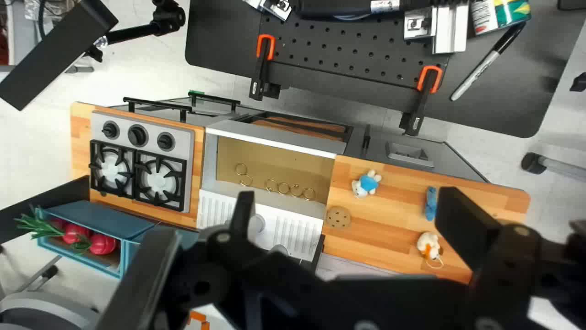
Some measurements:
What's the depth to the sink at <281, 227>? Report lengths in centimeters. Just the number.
84.1
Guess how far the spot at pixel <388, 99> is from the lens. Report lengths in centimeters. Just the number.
53.9
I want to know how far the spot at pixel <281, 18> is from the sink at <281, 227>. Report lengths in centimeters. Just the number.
49.6
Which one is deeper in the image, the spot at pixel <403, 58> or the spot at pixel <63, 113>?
spot at pixel <63, 113>
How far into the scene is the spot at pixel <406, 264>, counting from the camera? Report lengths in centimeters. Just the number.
75.2
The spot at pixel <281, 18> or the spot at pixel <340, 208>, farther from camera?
spot at pixel <340, 208>
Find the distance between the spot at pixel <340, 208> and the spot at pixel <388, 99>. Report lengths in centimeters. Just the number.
29.4
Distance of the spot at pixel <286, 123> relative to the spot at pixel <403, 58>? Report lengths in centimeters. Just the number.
65.2
